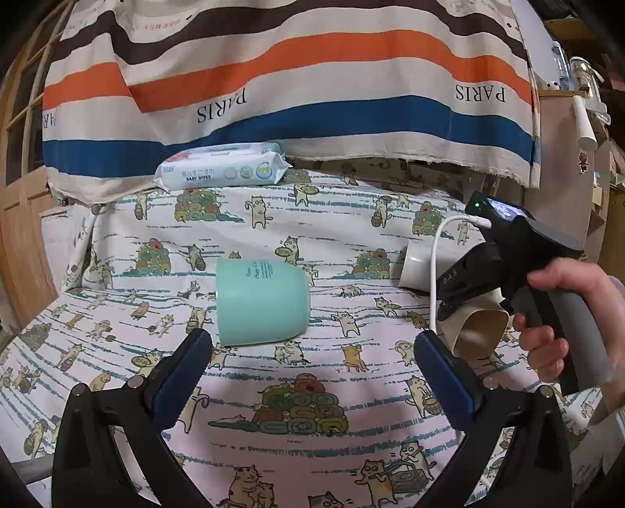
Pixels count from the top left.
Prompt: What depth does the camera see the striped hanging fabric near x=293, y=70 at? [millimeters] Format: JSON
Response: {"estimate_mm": 320}

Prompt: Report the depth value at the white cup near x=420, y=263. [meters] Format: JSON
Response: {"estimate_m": 0.350}

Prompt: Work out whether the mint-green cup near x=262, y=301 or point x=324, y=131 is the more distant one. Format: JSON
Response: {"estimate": "point x=324, y=131"}

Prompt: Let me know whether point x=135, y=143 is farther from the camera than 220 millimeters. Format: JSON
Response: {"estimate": true}

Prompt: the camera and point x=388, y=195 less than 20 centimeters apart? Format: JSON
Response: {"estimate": false}

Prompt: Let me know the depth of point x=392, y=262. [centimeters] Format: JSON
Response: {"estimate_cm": 42.5}

